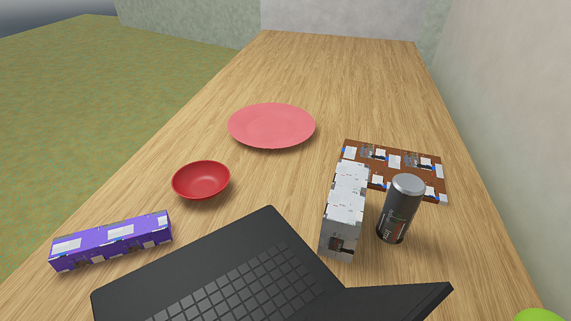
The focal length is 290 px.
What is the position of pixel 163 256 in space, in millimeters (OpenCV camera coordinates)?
(-206, 162, 487)

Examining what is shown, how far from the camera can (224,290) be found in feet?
1.452

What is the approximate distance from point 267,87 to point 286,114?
0.220 meters

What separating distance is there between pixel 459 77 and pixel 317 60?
0.603 m

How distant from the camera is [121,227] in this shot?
498 millimetres

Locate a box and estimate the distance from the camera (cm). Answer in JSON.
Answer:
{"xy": [109, 241], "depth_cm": 47.7}

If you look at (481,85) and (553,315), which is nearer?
(553,315)

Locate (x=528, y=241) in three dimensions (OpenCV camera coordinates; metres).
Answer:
(0.574, 0.192, 0.682)

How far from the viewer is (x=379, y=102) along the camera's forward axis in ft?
3.216

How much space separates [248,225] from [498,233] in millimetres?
479

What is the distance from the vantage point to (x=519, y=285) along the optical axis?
0.474 metres

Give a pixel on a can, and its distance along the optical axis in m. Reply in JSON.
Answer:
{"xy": [399, 207], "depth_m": 0.471}

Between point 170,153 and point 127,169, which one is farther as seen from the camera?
point 170,153

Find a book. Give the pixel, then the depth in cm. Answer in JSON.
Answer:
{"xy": [396, 164], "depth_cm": 69.9}

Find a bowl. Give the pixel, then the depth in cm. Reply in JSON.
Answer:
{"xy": [201, 180], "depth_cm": 64.7}

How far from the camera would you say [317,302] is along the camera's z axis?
43.2cm

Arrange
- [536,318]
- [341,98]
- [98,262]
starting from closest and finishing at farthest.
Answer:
[536,318]
[98,262]
[341,98]

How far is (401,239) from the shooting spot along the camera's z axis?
0.521 meters

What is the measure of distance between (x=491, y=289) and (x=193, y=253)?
493 millimetres

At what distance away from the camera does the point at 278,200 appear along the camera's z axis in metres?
0.611

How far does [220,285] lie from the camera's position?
44.9 cm
